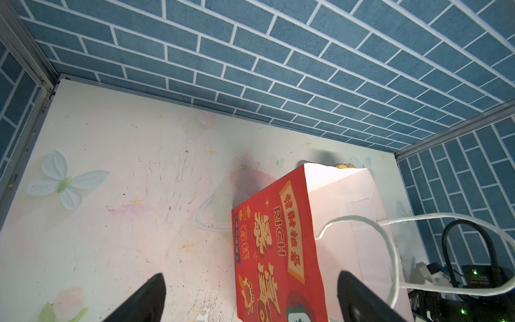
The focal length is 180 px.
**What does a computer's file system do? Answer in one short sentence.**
It organizes how files are stored and found on a drive.

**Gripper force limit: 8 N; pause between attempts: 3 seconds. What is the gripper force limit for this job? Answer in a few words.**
8 N

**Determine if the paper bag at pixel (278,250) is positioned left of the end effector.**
Nope

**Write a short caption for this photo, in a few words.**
Red gift bag on a pale table

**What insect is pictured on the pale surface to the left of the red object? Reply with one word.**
Butterfly

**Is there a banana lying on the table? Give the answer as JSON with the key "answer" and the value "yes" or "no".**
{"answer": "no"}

